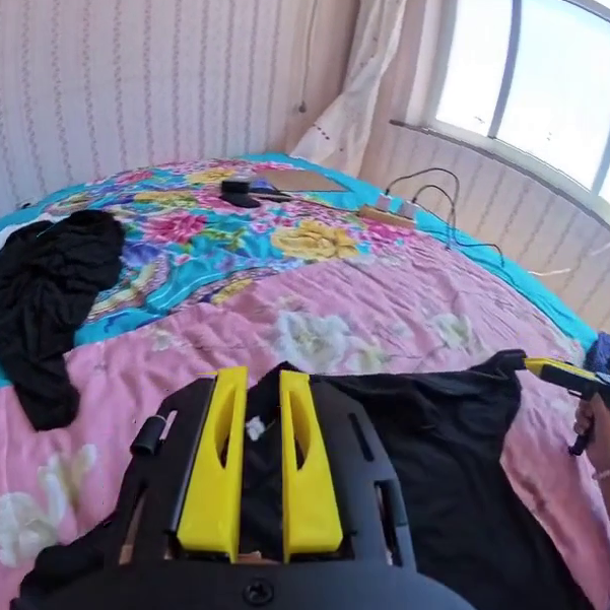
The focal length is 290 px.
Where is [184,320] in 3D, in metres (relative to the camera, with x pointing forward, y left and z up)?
(0.456, 0.203, -0.020)

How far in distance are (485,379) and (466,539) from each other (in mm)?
270

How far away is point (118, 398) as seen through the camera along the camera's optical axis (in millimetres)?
301

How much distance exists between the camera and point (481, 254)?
0.95m

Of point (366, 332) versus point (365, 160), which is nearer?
point (366, 332)

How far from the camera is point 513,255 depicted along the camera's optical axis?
1.48 m

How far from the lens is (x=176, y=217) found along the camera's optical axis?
79.5 centimetres

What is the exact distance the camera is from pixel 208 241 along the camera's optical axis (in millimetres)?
698

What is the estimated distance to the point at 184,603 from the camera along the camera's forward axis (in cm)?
3.0

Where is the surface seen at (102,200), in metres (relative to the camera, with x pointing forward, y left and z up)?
(0.911, 0.754, 0.448)

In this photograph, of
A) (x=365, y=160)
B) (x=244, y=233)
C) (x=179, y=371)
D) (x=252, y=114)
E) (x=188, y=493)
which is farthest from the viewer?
(x=365, y=160)

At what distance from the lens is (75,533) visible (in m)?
0.17

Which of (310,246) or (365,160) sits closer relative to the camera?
(310,246)

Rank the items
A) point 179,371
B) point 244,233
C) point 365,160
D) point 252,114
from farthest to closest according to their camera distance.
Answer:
point 365,160
point 252,114
point 244,233
point 179,371

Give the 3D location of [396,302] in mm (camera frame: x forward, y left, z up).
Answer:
(584, -188, 9)

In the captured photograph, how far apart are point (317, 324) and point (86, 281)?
0.49 m

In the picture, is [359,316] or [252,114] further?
[252,114]

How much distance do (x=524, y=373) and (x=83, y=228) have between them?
107.1 cm

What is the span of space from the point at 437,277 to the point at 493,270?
33.4 cm

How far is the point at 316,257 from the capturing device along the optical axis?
0.70 metres

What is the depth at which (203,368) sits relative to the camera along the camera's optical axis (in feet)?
1.18

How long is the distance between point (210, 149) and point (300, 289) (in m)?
1.45

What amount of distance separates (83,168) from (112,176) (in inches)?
6.34
